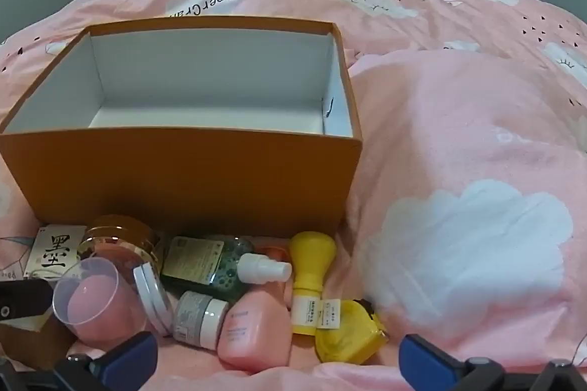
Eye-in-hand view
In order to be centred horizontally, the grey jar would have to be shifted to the right.
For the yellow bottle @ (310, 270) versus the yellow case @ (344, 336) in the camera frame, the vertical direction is up.
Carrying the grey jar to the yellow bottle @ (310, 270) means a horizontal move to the right in the frame.
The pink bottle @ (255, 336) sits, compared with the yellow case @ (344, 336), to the left in the photo.
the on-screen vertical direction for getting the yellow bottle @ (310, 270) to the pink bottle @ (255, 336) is down
